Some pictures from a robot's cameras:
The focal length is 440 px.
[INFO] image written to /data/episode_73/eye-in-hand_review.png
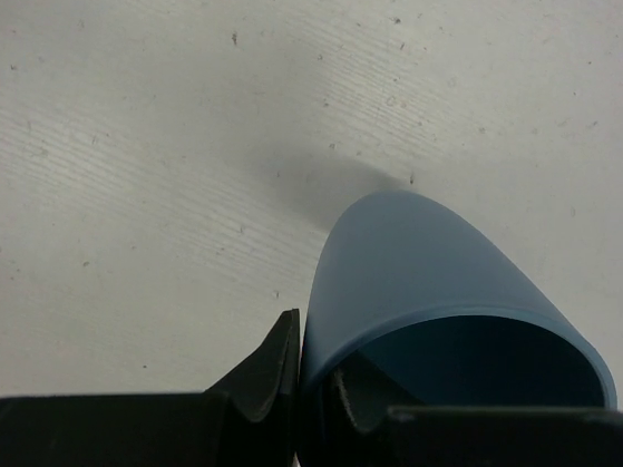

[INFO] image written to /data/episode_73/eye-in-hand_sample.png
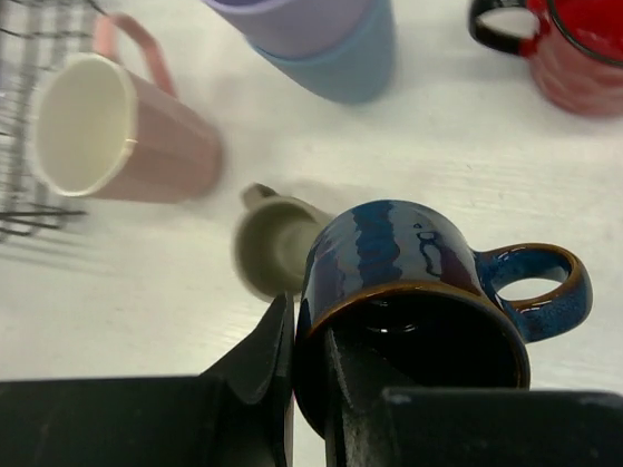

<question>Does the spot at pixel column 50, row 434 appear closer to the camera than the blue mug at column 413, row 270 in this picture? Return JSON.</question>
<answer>{"estimate": true}</answer>
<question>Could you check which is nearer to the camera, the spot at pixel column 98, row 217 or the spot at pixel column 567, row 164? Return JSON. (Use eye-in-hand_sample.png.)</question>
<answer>{"estimate": "spot at pixel column 567, row 164"}</answer>
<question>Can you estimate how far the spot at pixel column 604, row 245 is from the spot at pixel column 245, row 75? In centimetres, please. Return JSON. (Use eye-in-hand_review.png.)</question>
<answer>{"estimate_cm": 21.6}</answer>
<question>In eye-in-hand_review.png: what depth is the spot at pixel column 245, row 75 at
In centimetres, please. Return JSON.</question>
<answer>{"estimate_cm": 20.0}</answer>
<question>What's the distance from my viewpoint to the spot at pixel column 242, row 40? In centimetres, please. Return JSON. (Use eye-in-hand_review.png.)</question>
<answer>{"estimate_cm": 19.4}</answer>
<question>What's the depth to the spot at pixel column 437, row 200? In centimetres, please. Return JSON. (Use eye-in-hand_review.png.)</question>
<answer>{"estimate_cm": 22.8}</answer>
